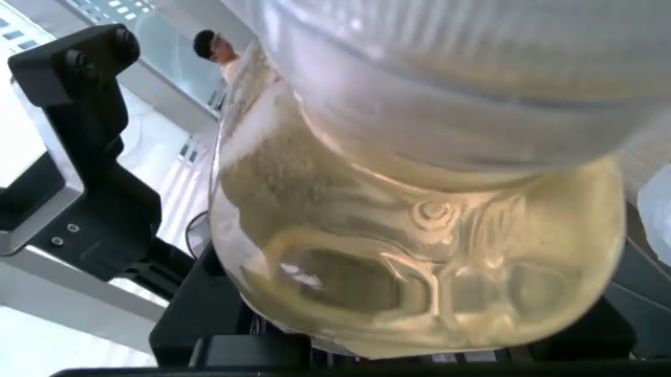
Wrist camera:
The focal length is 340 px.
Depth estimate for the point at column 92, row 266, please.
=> 27.1 cm.
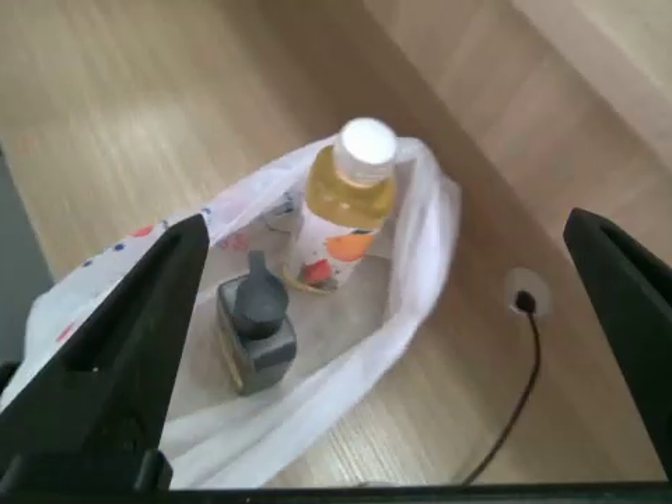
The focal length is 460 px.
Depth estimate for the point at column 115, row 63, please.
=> 46.5 cm.
